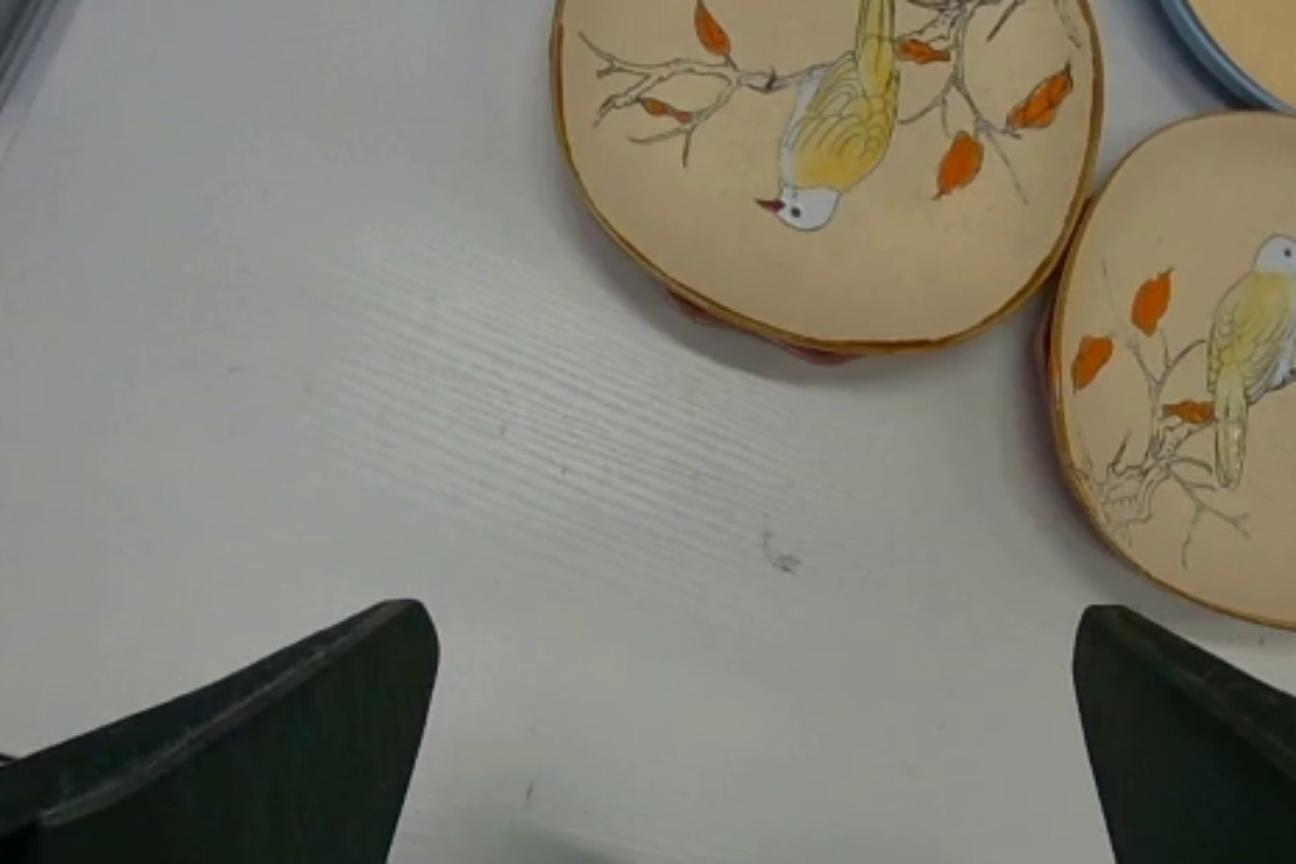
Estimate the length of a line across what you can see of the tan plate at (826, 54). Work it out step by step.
Actual span ≈ 19.3 cm
Opposite edges: (558, 10), (1096, 145)
Span in pixels = √((1096 - 558)² + (145 - 10)²) = 555 px
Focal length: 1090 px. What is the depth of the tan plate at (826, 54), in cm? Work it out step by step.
Distance from the camera = focal length · actual span / span in pixels = 1090 · 19.3 / 555 = 37.9 cm
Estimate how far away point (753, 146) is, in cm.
37.7
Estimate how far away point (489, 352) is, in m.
0.373
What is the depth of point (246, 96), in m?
0.361
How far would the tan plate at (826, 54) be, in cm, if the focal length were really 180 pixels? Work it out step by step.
Distance from the camera = focal length · actual span / span in pixels = 180 · 19.3 / 555 = 6.3 cm
